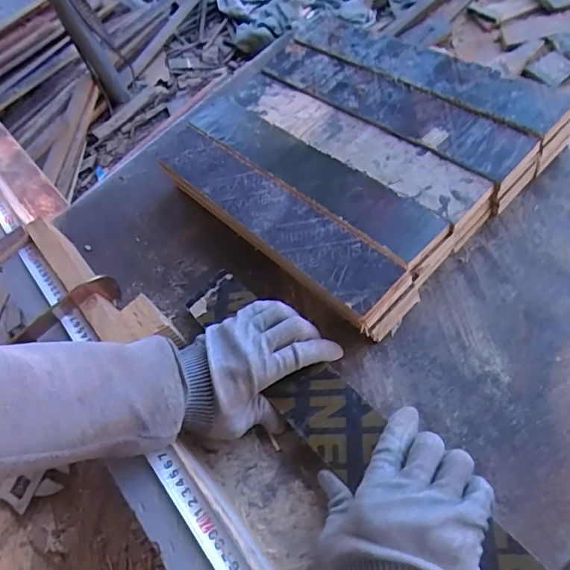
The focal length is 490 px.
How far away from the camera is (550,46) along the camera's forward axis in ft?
2.318

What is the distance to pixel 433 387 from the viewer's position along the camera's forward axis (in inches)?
17.55

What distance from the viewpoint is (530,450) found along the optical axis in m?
0.399

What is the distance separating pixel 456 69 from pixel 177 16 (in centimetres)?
174.9

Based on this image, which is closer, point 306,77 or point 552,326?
point 552,326

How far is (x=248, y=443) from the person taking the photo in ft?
1.543

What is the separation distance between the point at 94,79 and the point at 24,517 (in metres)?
1.648

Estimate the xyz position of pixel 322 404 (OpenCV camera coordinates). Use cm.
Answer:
(3.4, 10.7, 44.0)

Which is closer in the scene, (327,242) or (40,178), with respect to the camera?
(327,242)

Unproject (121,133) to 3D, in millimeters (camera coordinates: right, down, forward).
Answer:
(-604, -557, 1810)

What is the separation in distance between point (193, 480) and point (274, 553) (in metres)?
0.093

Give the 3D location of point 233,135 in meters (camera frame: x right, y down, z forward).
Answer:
(-0.065, -0.189, 0.622)

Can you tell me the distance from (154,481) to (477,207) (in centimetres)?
38.6

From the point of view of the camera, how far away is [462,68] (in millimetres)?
551

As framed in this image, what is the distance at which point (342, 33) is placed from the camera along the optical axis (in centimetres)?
64.1

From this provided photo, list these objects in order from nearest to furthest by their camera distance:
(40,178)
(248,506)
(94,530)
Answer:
1. (248,506)
2. (94,530)
3. (40,178)

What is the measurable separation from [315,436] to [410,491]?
0.105 m

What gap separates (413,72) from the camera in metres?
0.573

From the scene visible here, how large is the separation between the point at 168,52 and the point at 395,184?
1787mm

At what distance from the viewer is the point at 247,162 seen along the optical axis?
57.3 cm

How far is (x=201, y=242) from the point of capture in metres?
0.623

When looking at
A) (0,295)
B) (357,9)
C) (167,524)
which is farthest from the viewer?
(357,9)

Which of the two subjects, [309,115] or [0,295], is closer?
[309,115]
